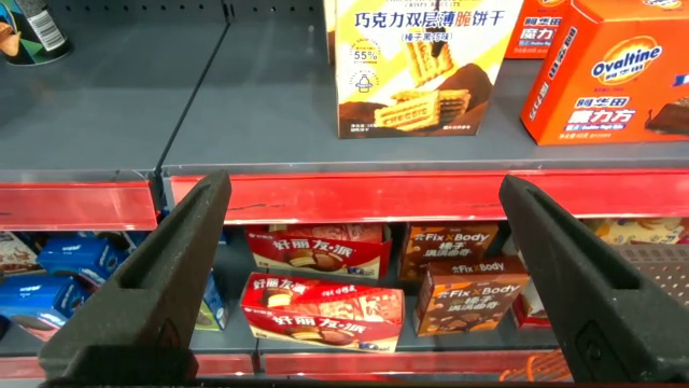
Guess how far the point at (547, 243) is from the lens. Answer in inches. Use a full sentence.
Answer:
The camera sees the point at (547, 243) at a depth of 4 inches.
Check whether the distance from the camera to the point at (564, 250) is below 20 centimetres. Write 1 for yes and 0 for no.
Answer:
1
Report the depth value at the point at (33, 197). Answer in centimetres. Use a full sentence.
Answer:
The distance between the lens and the point at (33, 197) is 27 centimetres.
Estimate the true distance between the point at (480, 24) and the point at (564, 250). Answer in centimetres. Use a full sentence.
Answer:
The segment joining the point at (480, 24) and the point at (564, 250) has a length of 21 centimetres.
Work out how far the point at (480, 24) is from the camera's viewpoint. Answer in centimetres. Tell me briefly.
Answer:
The point at (480, 24) is at a depth of 24 centimetres.
